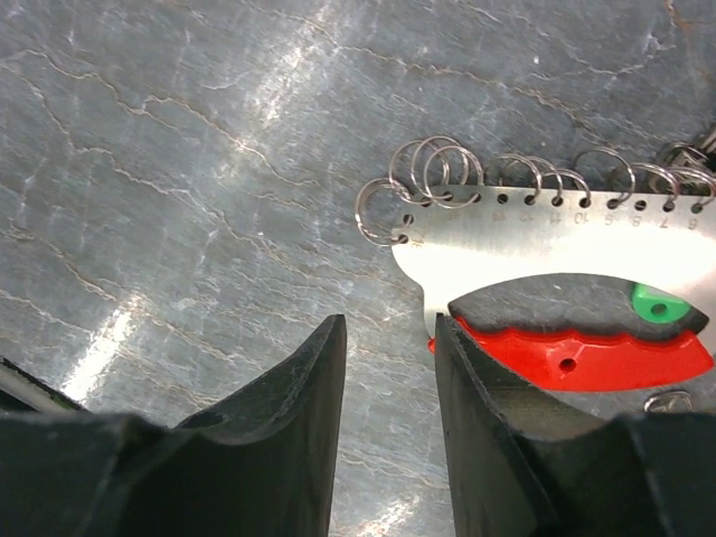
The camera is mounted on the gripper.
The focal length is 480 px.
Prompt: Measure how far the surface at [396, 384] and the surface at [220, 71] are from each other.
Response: roughly 14.8 centimetres

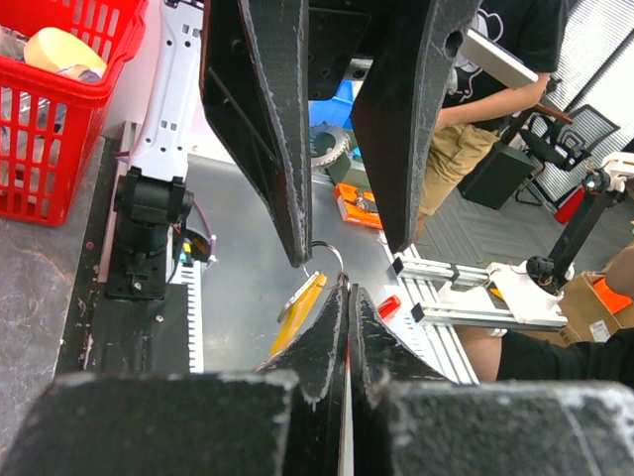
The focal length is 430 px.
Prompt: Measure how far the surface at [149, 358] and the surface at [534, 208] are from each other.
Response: roughly 380.9 centimetres

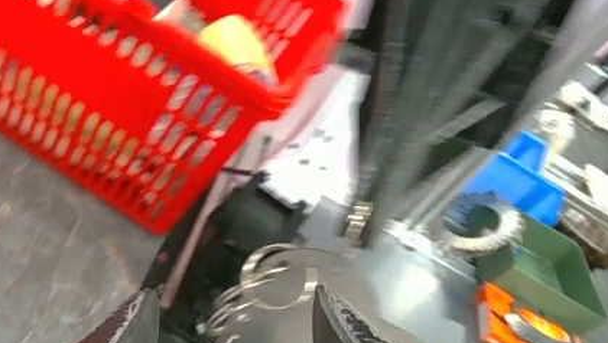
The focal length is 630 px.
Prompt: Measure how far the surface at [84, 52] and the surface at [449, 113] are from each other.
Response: roughly 43.4 centimetres

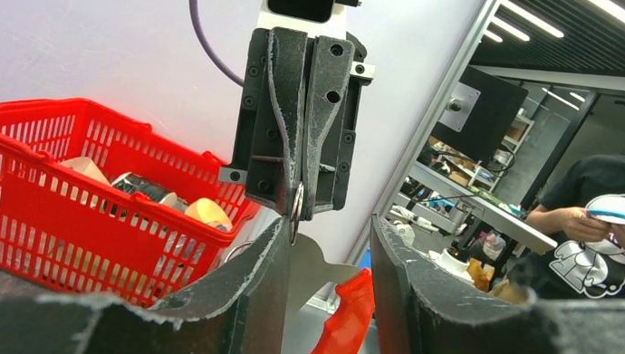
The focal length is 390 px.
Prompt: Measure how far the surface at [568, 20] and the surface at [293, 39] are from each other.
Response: roughly 475.7 centimetres

